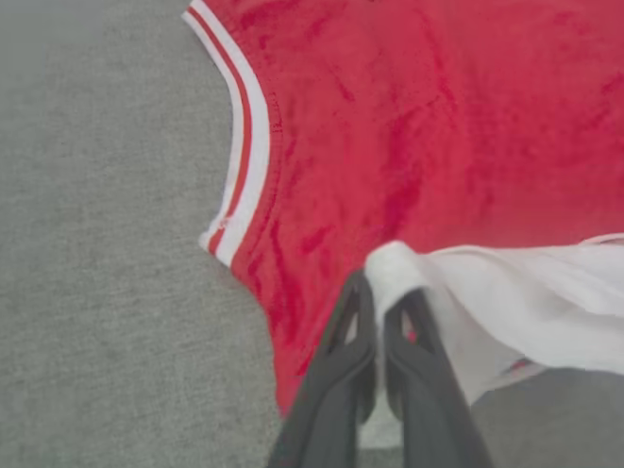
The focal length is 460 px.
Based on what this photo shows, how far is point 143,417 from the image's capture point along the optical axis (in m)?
0.172

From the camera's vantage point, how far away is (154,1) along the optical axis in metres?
0.296

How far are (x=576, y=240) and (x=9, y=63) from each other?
302 mm

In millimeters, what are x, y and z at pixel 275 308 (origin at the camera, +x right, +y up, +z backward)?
(-13, -28, -180)

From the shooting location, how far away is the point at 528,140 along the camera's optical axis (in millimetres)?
210

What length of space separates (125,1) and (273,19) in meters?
0.101

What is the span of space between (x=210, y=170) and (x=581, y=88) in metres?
0.193

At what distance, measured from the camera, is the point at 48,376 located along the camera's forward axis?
0.181 meters

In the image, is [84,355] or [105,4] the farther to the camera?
[105,4]

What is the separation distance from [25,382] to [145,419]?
0.152 ft

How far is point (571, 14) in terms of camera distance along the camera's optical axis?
10.06 inches

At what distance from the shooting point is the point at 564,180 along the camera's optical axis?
0.200 metres

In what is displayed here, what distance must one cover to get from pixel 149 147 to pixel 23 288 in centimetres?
7.7

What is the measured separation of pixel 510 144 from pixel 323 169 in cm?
8.9

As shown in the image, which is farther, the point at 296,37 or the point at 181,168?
the point at 296,37

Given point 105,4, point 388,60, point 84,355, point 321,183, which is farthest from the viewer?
point 105,4

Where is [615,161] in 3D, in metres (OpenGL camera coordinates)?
(0.146, 0.036, -0.201)

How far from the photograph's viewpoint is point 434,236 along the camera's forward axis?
18.6 centimetres

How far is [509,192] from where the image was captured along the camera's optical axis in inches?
7.78

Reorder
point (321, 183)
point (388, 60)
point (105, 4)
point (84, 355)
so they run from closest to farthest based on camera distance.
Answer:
1. point (84, 355)
2. point (321, 183)
3. point (388, 60)
4. point (105, 4)

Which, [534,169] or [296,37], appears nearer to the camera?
[534,169]

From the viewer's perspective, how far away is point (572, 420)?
6.11 inches

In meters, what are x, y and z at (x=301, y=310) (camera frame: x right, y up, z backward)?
(-0.003, -0.029, -0.177)
